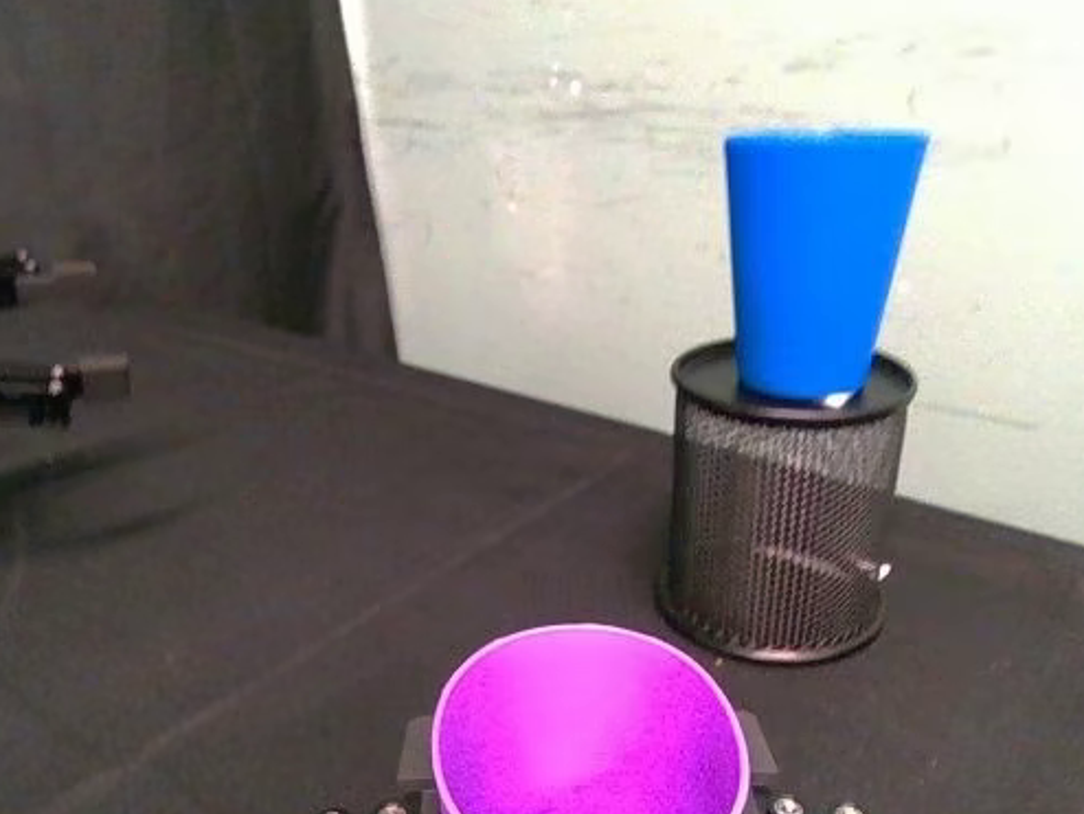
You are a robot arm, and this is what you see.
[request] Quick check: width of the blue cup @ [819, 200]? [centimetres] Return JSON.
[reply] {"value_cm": 4.9}
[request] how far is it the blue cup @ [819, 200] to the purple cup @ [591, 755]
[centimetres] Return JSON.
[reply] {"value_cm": 17.9}
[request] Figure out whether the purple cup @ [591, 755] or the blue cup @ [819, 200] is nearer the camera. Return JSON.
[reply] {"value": "purple cup"}
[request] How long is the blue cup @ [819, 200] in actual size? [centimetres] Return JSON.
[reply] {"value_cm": 8.5}
